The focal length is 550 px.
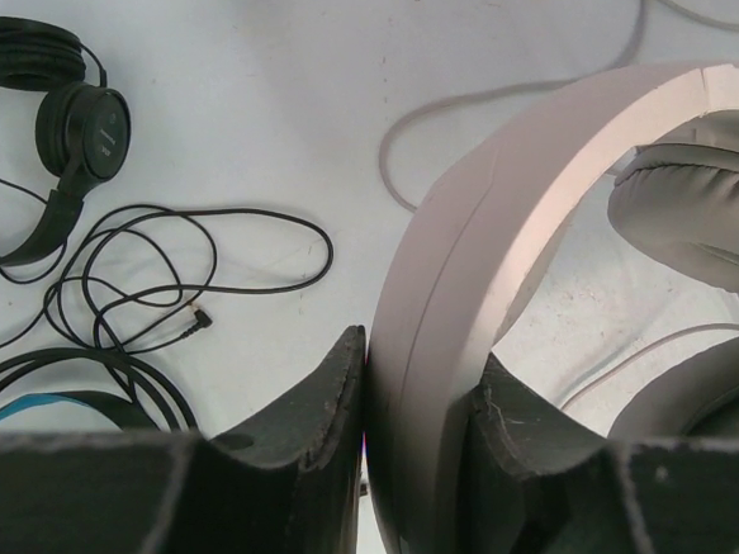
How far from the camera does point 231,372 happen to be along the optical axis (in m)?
0.414

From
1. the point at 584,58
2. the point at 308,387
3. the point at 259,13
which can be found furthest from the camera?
the point at 259,13

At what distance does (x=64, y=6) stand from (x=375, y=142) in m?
0.272

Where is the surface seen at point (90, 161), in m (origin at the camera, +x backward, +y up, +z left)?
(-0.388, 0.079, 0.189)

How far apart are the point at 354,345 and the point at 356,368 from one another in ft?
0.044

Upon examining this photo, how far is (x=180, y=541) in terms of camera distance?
0.037 m

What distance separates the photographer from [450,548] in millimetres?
96

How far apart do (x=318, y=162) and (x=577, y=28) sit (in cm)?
22.7

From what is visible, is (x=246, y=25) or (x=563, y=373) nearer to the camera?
(x=563, y=373)

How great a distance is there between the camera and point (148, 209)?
43.1cm

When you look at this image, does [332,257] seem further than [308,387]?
Yes

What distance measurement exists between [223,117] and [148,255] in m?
0.119

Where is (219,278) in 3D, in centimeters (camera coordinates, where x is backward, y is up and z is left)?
(-42.0, -0.1, 11.1)

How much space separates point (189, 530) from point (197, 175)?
41.9 cm

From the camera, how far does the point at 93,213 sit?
0.434 m

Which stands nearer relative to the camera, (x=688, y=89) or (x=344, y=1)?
(x=688, y=89)

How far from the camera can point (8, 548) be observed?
3.2 cm

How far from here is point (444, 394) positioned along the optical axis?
0.306 feet

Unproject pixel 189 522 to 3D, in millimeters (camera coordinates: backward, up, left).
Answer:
(-38, -17, 12)

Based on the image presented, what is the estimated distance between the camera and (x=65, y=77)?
0.412 m

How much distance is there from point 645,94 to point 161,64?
0.420m

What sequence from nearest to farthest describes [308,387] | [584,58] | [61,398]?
[308,387] < [61,398] < [584,58]

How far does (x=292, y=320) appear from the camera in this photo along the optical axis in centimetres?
41.2
